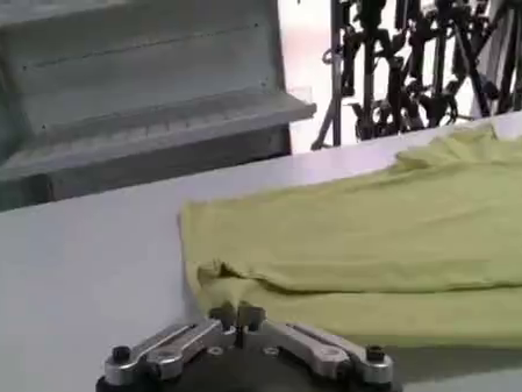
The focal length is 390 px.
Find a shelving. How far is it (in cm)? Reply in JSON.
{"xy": [99, 140], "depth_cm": 111.6}
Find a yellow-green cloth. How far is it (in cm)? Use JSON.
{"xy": [422, 252], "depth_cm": 31.8}
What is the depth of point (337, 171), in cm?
49.5
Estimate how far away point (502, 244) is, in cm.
31.3
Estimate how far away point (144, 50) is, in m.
1.272
